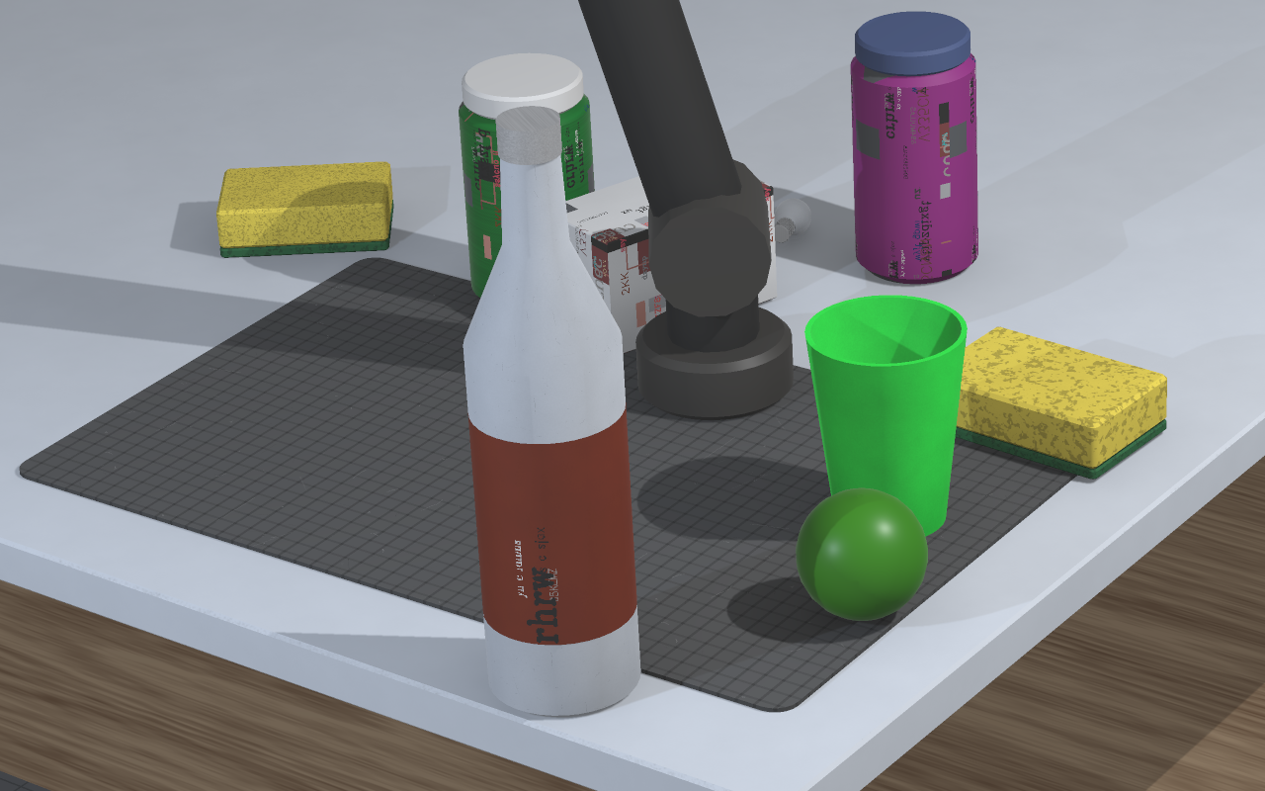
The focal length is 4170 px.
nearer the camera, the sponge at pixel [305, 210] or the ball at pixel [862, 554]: The ball
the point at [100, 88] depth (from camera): 9.2 feet
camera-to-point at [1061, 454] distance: 7.3 feet
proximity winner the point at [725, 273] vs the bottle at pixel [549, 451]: The bottle at pixel [549, 451]
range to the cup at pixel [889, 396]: 7.0 feet
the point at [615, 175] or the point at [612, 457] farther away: The point at [615, 175]
